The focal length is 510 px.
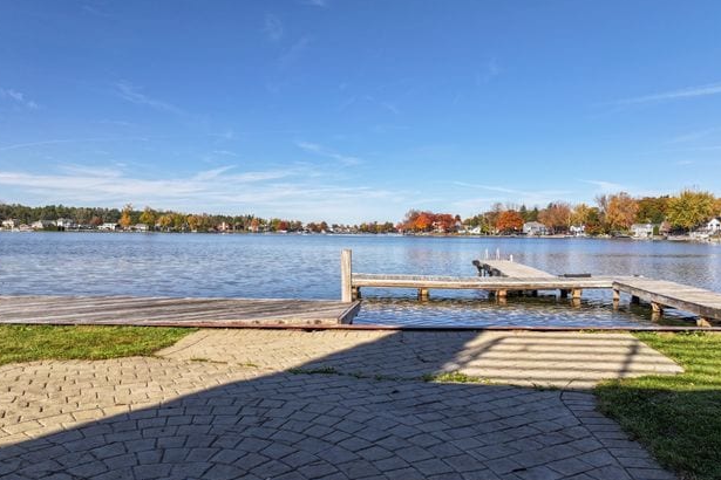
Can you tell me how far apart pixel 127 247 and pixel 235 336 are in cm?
6578

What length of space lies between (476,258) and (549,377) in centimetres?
4866

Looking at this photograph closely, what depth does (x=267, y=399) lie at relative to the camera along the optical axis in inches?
211

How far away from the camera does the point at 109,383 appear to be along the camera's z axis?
6.00 meters

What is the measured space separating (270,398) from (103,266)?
35.4 metres

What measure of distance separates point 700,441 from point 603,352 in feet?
12.3

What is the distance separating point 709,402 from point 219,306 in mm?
10501

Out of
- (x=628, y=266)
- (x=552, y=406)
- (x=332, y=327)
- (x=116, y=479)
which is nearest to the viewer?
(x=116, y=479)

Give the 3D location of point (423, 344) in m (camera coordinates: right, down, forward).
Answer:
(1.03, 1.72, 8.36)

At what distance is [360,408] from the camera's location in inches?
201

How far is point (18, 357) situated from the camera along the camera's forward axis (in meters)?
7.24

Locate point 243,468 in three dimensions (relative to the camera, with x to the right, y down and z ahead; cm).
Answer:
(-85, 166, 370)

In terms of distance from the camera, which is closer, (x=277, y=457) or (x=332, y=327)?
(x=277, y=457)

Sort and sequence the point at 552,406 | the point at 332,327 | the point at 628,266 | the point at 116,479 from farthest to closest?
1. the point at 628,266
2. the point at 332,327
3. the point at 552,406
4. the point at 116,479

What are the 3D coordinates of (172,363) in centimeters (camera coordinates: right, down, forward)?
(-259, 171, 704)

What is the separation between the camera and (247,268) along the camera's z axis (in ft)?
119

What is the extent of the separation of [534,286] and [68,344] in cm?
1853

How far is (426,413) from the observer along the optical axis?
496cm

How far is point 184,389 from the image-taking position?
5.76m

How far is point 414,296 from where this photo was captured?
2399 centimetres

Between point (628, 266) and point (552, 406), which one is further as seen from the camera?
point (628, 266)

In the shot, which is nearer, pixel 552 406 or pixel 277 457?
pixel 277 457

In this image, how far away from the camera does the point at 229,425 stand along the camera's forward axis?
15.1 ft
